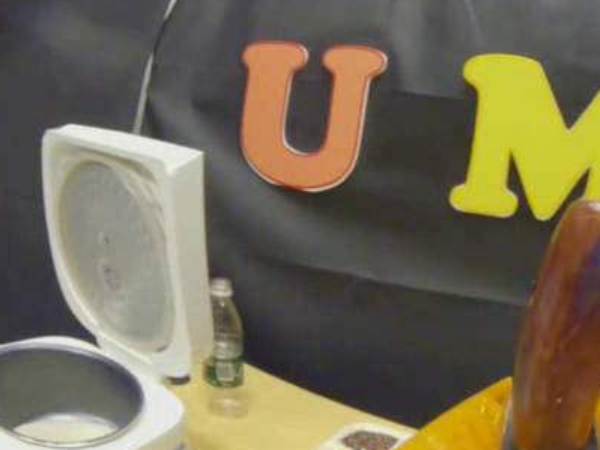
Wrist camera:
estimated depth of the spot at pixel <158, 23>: 105.5 cm
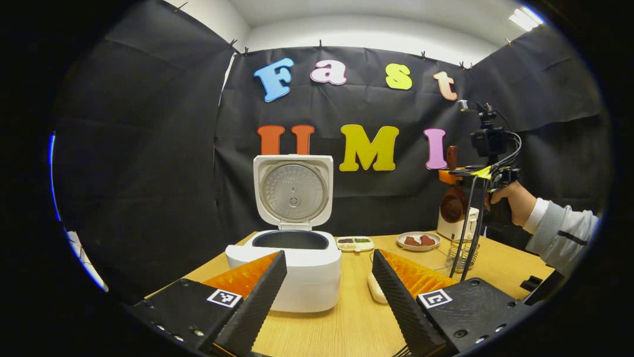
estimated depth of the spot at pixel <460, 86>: 80.1 cm
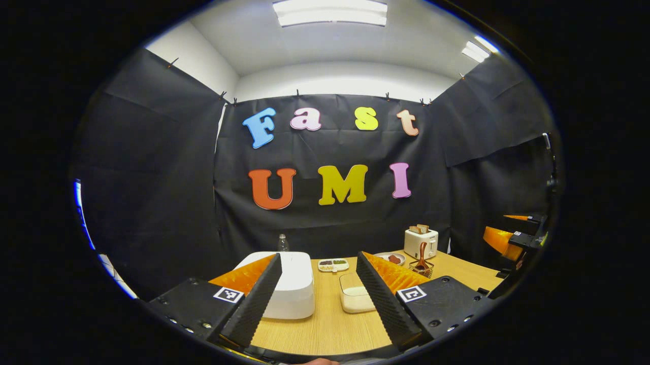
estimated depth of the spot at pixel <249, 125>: 96.9 cm
